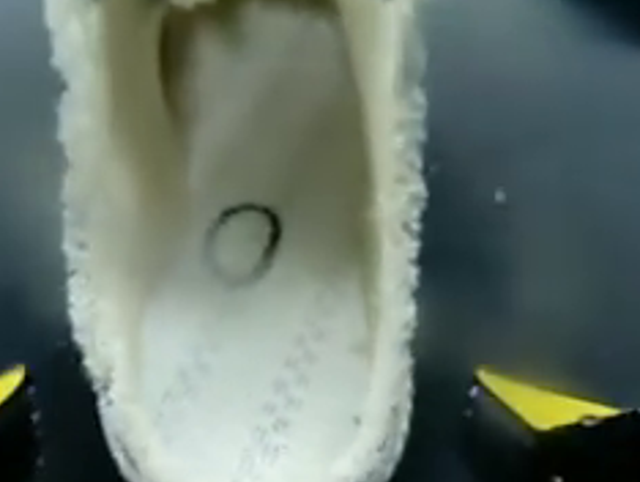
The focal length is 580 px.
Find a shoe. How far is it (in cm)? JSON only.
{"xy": [220, 286], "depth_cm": 16.2}
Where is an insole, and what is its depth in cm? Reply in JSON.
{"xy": [250, 392], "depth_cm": 13.6}
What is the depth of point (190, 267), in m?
0.167
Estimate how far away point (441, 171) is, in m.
0.214
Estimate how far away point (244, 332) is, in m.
0.150
